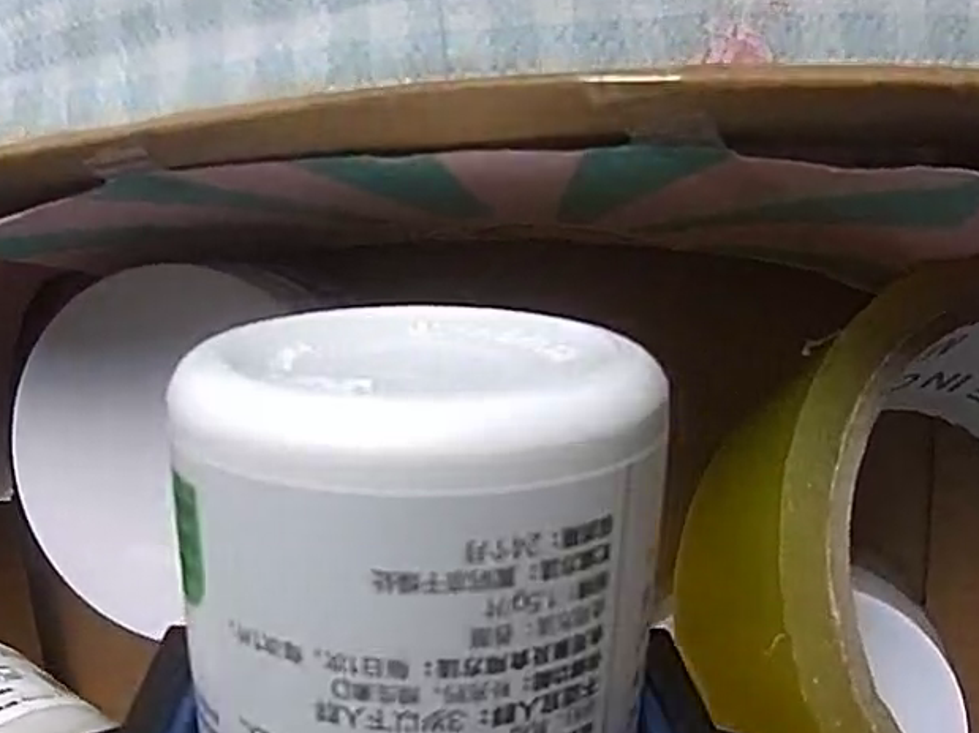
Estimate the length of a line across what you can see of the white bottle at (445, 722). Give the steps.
Physical size ≈ 4.2 cm
Opposite edges: (201, 722), (633, 722)
Apparent size = 633 − 201 = 432 px
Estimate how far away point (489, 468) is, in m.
0.07
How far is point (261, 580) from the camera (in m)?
0.08
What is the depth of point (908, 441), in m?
0.17
